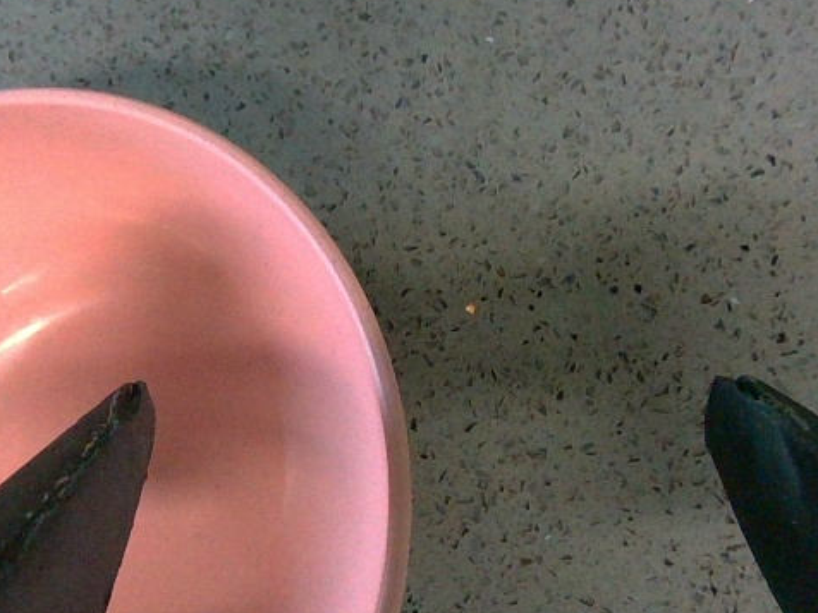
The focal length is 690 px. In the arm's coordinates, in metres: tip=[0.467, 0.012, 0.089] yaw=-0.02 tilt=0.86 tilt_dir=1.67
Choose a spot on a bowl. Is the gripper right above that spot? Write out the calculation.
Bowl: pixel (21, 251)
Going straight down, the gripper lands at: (406, 397)
Gap right in the picture ≈ -0.087 m
Gap up in the picture ≈ 0.034 m
Picture right, in the arm's axes = (cos(yaw), sin(yaw)) = (cos(-0.02), sin(-0.02)) = (1.000, -0.020)
Picture up, in the arm's axes = (-sin(yaw), cos(yaw)) = (0.020, 1.000)
Move = gap right × picture right + gap up × picture up = -0.087 × (1.000, -0.020) + 0.034 × (0.020, 1.000) = (-0.086, 0.036) m
Target = tip + move = (0.467, 0.012) + (-0.086, 0.036) = (0.381, 0.048) m
Length of the move = √((-0.086)² + 0.036²) = 0.093 m
Lined up (within 0.02 m)? 0.093 ≥ 0.02, so no
